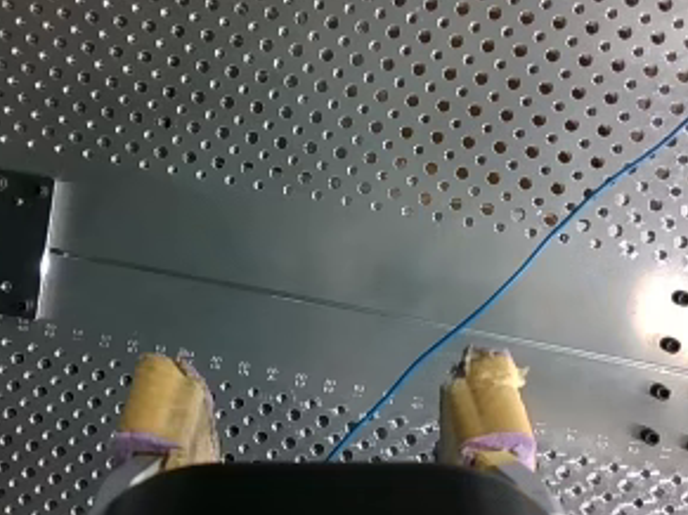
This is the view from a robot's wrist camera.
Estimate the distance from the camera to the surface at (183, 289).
That's 18.9 inches.
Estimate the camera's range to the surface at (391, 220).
Somewhere near 18.4 inches.
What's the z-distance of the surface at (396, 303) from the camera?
I'd say 18.5 inches.
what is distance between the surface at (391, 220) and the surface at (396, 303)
2.1 inches or so.
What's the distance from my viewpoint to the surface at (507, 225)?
18.2 inches or so.
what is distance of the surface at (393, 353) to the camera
The camera is 18.6 inches from the surface at (393, 353).
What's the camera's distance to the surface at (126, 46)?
I'd say 18.7 inches.
